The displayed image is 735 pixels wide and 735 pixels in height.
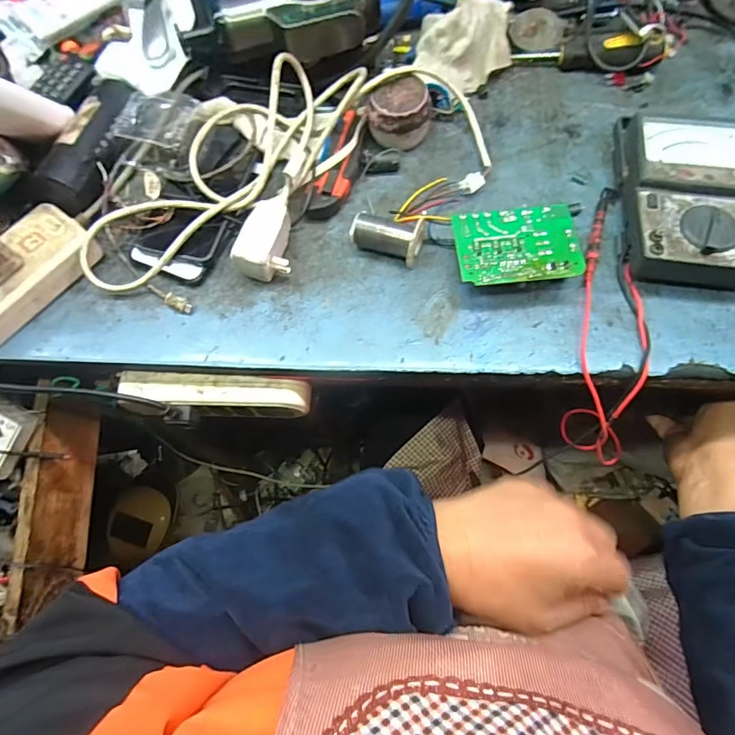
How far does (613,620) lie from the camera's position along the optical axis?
329 mm

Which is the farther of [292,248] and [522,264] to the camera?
[292,248]

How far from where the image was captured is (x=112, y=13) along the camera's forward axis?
60.3 cm

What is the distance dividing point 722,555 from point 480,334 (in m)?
0.27

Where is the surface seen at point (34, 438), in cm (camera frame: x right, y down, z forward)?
(-34.9, 7.5, 49.7)

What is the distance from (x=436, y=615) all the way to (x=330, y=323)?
24.7cm

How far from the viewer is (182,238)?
43.5 cm

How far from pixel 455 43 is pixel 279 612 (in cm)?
54.6

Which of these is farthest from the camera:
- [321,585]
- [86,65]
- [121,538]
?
[121,538]

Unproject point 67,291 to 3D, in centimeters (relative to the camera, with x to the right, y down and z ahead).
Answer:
(-28.6, -7.3, 45.2)

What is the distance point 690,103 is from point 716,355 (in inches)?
12.06

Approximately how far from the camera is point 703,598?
1.270 feet

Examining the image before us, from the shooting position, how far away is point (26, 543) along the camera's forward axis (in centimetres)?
48.1

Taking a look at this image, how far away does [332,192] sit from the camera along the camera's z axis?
1.511ft

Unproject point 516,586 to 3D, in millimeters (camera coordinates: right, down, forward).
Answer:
(90, 132, 286)

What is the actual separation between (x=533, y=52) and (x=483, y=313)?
352 mm

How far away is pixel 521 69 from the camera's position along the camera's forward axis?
547mm

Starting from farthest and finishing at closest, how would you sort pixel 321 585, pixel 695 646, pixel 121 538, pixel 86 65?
1. pixel 121 538
2. pixel 86 65
3. pixel 695 646
4. pixel 321 585

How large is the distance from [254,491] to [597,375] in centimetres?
90.5

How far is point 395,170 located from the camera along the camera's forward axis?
49.2 centimetres

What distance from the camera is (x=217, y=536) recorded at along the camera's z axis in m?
0.32

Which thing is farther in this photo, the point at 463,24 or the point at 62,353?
the point at 463,24

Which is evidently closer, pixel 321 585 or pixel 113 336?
pixel 321 585
